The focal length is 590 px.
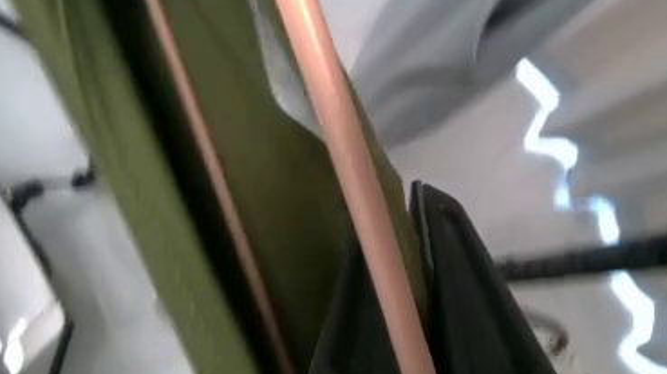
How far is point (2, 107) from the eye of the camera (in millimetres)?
1047

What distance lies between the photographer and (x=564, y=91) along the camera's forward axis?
1.43 meters

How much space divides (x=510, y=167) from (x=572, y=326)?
1.423 ft

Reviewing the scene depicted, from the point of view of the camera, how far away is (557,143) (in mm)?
1488

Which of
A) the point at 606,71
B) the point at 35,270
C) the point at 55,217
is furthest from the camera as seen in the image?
the point at 606,71

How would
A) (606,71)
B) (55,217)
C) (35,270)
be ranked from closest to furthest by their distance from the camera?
(35,270) < (55,217) < (606,71)

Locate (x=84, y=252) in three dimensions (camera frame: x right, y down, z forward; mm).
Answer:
(-440, 116, 1044)

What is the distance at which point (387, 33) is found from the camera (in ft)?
2.08

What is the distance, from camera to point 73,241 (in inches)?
41.00

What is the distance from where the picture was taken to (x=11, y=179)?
3.364 ft

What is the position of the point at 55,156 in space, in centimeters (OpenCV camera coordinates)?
(-49.5, -5.4, 106.2)

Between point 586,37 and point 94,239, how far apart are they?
1.12 m

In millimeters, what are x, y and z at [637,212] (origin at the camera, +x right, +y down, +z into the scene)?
(726, 60, 1358)

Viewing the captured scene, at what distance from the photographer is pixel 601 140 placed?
4.504ft

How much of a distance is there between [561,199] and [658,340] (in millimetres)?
446

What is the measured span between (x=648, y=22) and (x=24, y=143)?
1220mm

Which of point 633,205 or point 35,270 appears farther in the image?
point 633,205

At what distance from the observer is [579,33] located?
133.4cm

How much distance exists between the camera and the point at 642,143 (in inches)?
50.17

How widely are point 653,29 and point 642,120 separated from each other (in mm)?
193

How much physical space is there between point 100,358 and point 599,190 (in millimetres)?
1182

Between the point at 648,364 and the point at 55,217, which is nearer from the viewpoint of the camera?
the point at 55,217

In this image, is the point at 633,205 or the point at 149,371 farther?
the point at 633,205
